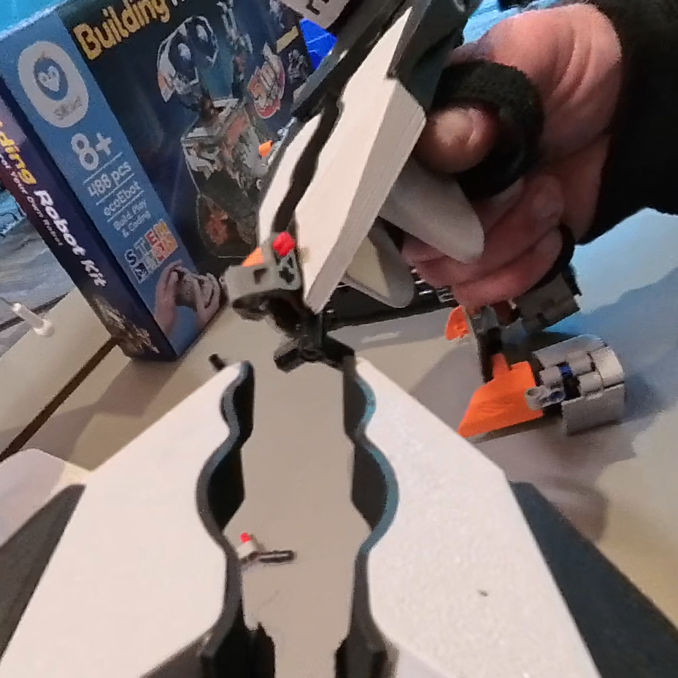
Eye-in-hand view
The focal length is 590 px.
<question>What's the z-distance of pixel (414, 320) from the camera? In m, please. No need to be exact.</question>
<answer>Measured from the camera, pixel (414, 320) is 0.38 m away.</answer>
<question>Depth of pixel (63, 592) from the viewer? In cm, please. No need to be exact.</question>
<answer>In camera coordinates, pixel (63, 592) has a depth of 7 cm.</answer>
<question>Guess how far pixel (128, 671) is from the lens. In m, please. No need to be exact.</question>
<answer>From the viewpoint of this photo, pixel (128, 671) is 0.06 m away.</answer>
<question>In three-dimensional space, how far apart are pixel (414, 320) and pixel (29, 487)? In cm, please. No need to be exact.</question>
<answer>The straight-line distance between pixel (414, 320) and pixel (29, 487) is 29 cm.</answer>
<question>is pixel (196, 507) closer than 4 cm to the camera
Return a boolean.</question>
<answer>false</answer>
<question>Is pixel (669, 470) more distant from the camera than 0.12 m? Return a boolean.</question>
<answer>true</answer>
